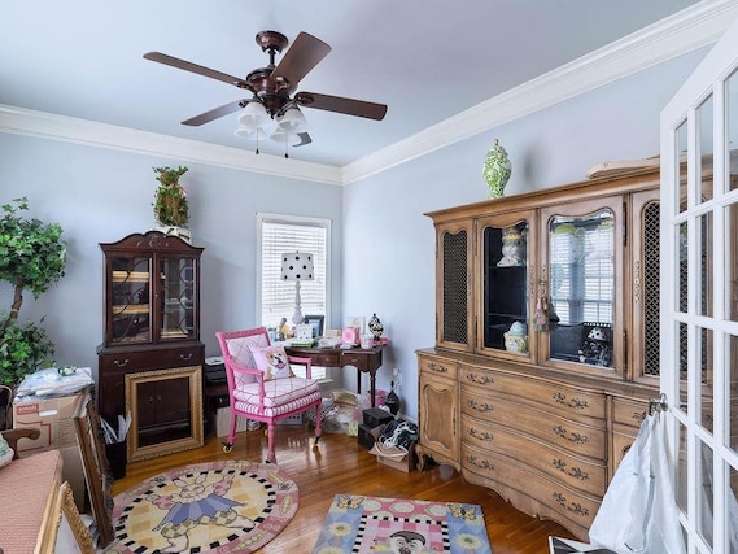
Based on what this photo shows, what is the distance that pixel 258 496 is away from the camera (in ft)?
8.45

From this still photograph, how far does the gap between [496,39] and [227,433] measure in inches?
142

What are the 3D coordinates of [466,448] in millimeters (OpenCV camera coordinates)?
(621, 1098, 2579)

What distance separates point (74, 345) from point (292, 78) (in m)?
2.97

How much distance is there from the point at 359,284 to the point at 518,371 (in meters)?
2.39

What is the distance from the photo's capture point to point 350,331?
3795 millimetres

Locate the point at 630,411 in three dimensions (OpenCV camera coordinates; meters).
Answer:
(1.18, 0.61, 1.83)

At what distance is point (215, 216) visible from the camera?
3943 millimetres

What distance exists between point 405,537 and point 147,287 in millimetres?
2716

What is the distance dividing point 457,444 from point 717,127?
219 centimetres

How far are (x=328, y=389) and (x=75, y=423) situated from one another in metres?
2.70

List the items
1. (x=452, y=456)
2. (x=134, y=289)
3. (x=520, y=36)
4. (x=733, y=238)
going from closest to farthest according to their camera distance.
(x=733, y=238)
(x=520, y=36)
(x=452, y=456)
(x=134, y=289)

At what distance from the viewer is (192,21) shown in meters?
2.02

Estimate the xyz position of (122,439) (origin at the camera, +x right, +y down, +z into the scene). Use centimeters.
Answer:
(-178, 117, 284)

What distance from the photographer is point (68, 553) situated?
160cm

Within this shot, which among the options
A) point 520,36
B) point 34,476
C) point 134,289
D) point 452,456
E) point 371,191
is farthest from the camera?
point 371,191

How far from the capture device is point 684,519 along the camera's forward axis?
131 cm

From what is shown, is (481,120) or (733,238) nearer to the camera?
(733,238)

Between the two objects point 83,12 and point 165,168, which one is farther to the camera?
point 165,168

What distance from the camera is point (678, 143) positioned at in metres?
1.41

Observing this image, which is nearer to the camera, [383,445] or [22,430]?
[22,430]

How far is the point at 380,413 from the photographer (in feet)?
11.0

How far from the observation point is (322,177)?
14.9 feet
